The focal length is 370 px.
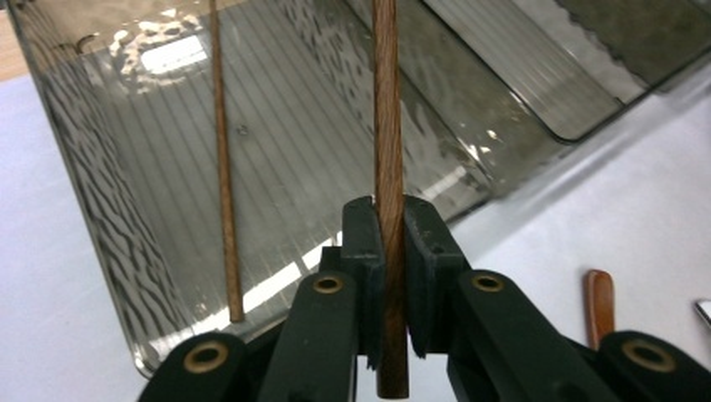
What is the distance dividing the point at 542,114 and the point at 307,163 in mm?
180

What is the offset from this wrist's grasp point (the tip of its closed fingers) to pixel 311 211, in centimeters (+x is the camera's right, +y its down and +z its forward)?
(-3.7, -0.1, 11.2)

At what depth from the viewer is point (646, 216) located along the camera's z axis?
24.9cm

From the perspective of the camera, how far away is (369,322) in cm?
7.8

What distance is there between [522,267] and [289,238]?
0.145 m

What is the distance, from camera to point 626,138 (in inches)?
10.79

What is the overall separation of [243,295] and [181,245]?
4.7 centimetres

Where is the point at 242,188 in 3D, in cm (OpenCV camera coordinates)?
(-7.0, -0.8, 22.7)

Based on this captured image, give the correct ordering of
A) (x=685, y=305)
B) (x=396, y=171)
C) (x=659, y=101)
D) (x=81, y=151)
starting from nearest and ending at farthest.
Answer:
(x=396, y=171)
(x=81, y=151)
(x=685, y=305)
(x=659, y=101)

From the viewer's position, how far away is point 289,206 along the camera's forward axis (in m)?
0.225

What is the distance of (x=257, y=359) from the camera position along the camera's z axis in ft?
0.203

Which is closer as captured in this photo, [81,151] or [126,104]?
[81,151]

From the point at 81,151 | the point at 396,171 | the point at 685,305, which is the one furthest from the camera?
the point at 685,305

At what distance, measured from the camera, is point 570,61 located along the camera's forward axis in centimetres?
29.7

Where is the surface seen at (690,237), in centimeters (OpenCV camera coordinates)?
(22.9, 2.4, 24.7)

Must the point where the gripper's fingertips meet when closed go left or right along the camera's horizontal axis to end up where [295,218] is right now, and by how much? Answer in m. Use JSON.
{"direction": "left", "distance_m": 0.046}

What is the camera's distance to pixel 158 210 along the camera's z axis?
0.711 feet

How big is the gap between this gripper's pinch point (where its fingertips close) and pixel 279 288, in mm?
114

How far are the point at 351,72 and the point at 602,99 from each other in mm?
202

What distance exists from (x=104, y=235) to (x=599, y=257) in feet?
0.898

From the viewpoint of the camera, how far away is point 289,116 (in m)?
0.250

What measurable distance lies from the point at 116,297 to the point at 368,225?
9.7 cm

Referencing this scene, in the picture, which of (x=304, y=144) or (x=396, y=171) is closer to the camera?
(x=396, y=171)

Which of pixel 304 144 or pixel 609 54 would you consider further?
pixel 609 54

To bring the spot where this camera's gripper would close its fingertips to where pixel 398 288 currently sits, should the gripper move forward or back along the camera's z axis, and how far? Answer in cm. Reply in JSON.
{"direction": "back", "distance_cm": 2.3}

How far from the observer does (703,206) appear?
0.842 ft

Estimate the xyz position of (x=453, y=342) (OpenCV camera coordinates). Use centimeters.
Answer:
(2.0, 2.9, 7.4)
